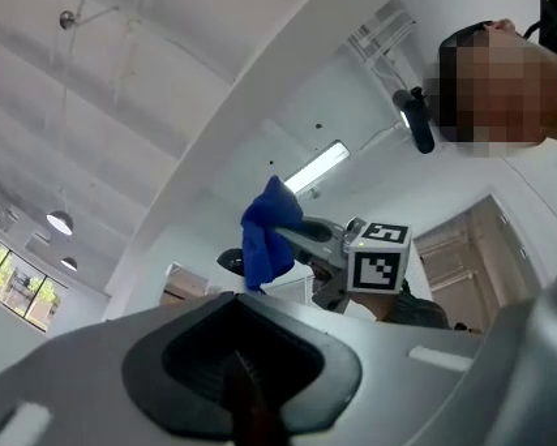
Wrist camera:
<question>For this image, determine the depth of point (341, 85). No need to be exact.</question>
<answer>2.1 m</answer>
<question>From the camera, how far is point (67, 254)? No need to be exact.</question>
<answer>3.7 m</answer>
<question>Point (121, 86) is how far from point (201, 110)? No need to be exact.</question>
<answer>1.2 m</answer>
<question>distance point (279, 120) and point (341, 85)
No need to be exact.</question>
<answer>0.9 m</answer>
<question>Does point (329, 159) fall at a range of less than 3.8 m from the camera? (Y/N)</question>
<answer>Y</answer>
